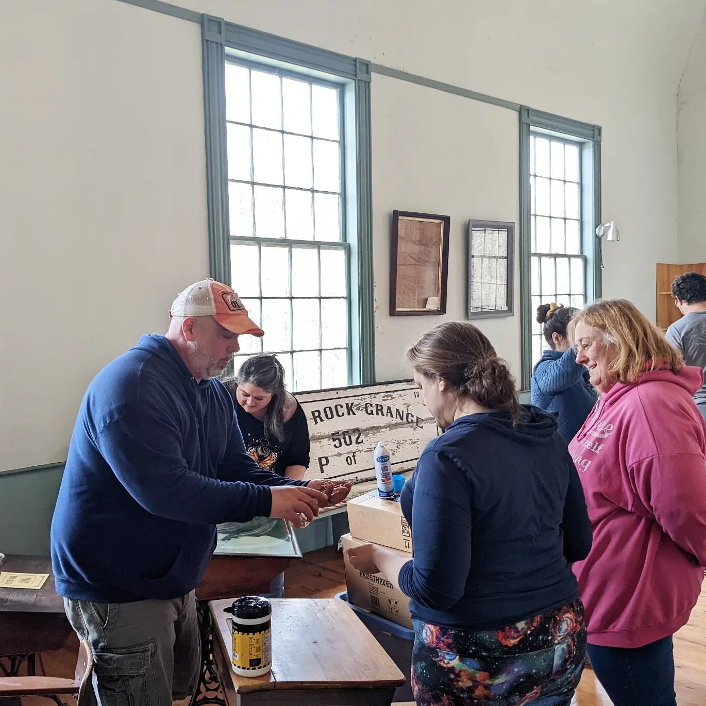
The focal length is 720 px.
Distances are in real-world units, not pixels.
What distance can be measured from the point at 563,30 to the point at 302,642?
683 centimetres

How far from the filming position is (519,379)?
699cm

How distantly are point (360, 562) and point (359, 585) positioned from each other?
11cm

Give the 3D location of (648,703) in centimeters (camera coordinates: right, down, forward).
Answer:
(79, 94, 195)

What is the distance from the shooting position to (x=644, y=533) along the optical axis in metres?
2.02

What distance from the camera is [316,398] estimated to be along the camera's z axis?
4.94 m

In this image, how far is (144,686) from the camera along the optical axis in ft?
6.67

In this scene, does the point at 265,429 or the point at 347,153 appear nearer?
the point at 265,429

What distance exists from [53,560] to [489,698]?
121 centimetres

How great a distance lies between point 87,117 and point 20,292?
1.05 meters

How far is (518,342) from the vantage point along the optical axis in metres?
7.02

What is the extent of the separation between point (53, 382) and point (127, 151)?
139cm

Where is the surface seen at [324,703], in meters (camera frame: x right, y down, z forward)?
(-0.08, 0.94, 1.94)

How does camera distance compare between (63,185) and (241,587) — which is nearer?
(241,587)

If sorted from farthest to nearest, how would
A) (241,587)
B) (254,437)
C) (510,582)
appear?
(254,437)
(241,587)
(510,582)

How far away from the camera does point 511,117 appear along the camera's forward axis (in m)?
6.78

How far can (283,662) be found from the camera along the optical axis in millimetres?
2007

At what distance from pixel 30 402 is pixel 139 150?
1568mm

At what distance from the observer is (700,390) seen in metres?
5.50

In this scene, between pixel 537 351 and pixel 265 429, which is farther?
pixel 537 351

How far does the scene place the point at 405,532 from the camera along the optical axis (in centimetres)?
290

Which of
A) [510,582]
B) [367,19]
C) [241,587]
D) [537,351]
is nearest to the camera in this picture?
[510,582]

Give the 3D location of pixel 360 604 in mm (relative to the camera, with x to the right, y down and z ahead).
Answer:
(34, 1059, 3051)
